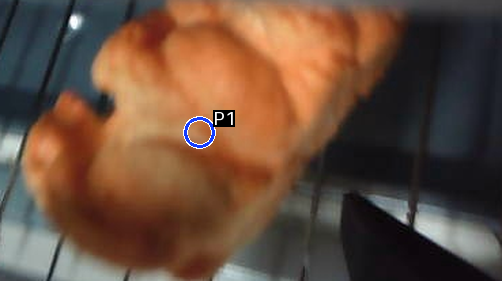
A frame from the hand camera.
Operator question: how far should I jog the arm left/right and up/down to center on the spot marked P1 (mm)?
5 mm right; 16 mm up

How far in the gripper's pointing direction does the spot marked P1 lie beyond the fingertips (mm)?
~6 mm

